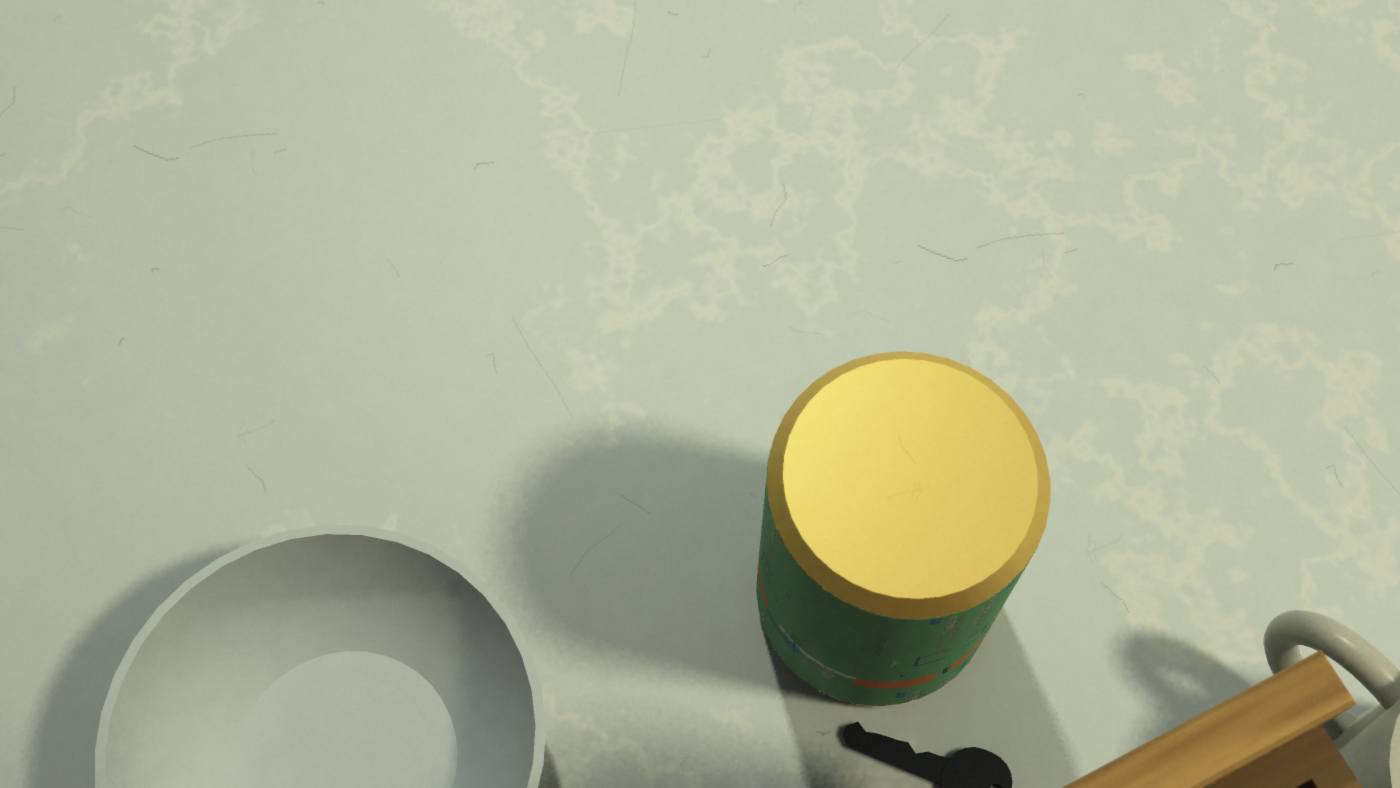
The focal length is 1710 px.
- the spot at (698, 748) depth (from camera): 525 millimeters
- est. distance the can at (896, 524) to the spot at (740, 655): 117 millimeters
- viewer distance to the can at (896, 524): 437 millimeters
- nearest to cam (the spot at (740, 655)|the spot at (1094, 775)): The spot at (1094, 775)
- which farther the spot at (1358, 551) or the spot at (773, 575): The spot at (1358, 551)
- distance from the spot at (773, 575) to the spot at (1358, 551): 205 millimeters
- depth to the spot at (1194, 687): 531 millimeters
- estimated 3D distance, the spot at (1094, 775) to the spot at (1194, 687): 222 millimeters
